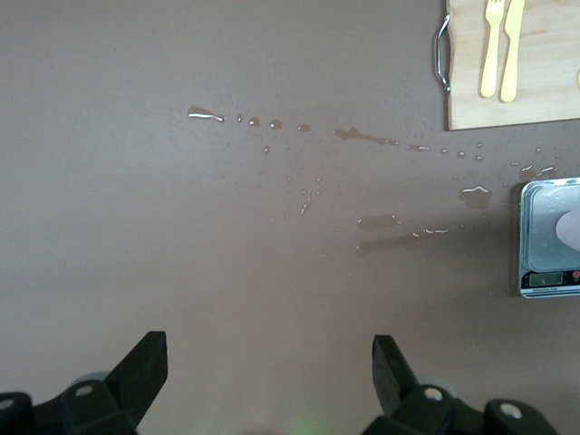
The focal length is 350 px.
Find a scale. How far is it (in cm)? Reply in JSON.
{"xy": [548, 262], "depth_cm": 57.4}
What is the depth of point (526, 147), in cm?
57.8
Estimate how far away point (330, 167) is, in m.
0.597
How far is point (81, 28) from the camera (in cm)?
56.9
